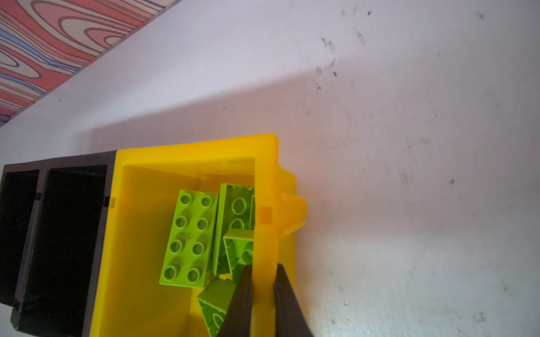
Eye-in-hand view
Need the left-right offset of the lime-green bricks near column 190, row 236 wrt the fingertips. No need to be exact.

52 mm left.

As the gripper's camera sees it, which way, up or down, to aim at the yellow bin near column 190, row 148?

Up.

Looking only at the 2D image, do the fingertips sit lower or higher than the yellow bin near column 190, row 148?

Lower.

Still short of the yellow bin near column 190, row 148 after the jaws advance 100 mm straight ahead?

No.

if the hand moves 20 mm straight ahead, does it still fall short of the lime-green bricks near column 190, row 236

Yes.

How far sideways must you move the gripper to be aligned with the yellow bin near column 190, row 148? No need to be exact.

41 mm left.

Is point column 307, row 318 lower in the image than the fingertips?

Yes.

